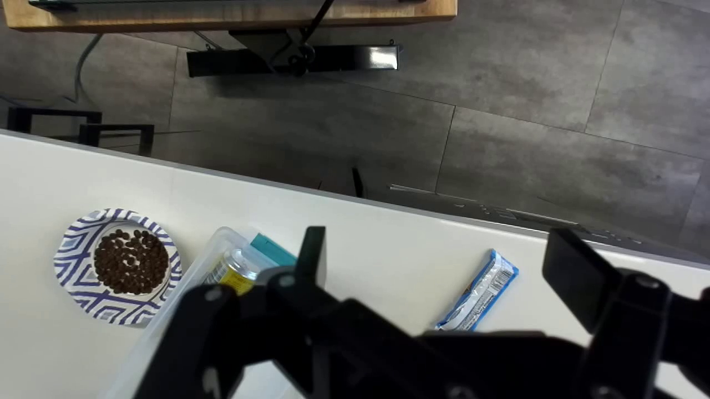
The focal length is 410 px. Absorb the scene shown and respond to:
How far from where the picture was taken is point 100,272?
534 millimetres

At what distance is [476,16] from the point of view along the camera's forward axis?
1.321m

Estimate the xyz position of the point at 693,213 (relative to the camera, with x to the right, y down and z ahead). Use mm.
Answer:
(1214, 44, 1478)

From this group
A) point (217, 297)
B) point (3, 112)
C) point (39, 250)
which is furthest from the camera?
point (3, 112)

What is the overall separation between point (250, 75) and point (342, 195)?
0.941 metres

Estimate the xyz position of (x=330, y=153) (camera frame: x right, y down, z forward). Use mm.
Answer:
(-96, -161, 1391)

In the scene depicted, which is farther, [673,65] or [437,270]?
[673,65]

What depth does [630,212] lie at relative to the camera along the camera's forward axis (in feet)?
4.835

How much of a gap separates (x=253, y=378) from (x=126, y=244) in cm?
25.3

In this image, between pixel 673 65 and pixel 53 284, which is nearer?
pixel 53 284

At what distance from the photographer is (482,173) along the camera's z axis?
56.21 inches

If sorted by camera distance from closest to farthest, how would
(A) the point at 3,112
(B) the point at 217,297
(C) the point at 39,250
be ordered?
(B) the point at 217,297 < (C) the point at 39,250 < (A) the point at 3,112

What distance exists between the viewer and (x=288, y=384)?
57.8cm

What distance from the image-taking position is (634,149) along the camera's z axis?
1.431 meters

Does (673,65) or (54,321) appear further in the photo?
(673,65)

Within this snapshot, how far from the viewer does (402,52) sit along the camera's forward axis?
133.1 centimetres

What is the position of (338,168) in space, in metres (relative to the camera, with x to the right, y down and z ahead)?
(-0.070, -0.113, 1.403)

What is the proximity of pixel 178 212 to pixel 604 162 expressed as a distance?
1.435 meters

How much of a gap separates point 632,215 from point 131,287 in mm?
1597

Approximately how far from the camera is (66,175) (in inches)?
20.27

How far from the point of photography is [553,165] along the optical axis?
4.697 ft

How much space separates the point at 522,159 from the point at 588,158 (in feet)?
0.771

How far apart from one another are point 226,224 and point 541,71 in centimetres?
123.7
